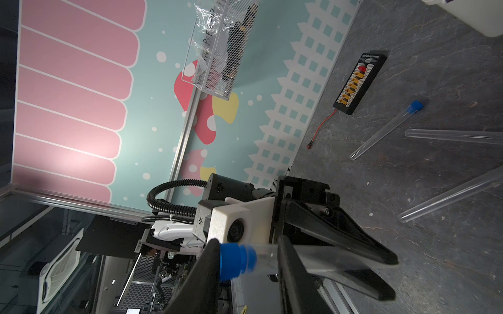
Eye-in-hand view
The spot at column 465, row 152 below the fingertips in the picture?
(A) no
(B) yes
A
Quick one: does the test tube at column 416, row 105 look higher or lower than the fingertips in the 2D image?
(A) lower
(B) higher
B
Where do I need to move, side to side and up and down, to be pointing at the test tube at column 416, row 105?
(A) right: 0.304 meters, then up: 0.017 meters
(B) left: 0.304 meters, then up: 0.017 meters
A
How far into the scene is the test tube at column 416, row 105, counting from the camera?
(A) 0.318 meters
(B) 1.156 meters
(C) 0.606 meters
A
